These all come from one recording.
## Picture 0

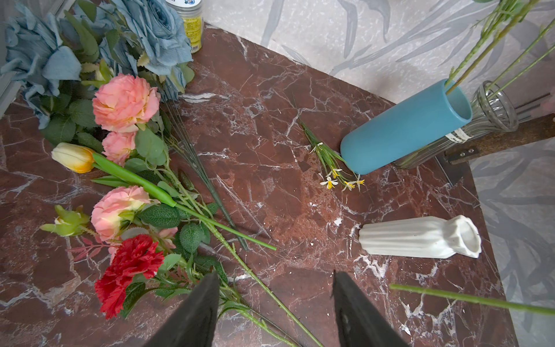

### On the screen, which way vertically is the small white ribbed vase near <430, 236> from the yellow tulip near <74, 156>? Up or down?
down

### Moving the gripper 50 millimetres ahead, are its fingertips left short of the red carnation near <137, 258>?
yes

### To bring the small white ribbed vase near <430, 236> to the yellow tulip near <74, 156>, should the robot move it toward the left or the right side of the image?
left

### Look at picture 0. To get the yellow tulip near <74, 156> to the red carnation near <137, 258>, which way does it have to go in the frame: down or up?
down

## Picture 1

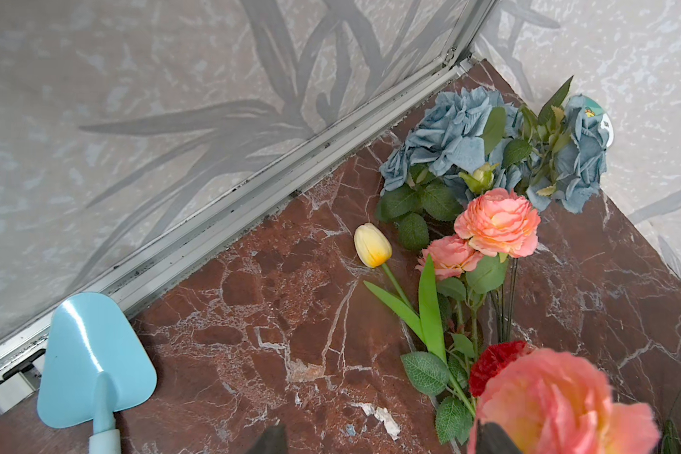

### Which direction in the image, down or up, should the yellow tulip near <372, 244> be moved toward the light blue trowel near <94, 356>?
down

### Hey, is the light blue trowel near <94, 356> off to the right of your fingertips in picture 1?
no

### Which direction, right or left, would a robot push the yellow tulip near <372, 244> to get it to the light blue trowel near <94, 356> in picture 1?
left

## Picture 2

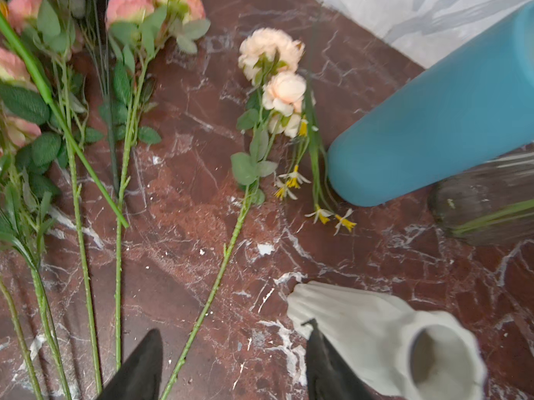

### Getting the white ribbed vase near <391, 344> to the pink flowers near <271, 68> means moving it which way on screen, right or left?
left

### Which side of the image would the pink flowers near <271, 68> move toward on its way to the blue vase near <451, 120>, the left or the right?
right

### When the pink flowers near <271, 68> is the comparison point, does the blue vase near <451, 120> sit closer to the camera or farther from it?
closer

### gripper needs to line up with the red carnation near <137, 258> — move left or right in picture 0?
left

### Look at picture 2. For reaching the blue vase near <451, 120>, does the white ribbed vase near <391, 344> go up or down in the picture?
up

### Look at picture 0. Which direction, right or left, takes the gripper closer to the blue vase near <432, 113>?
right

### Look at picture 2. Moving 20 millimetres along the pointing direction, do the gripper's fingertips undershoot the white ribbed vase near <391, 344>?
yes

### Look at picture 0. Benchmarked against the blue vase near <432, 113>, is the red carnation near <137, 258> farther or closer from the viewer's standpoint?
closer

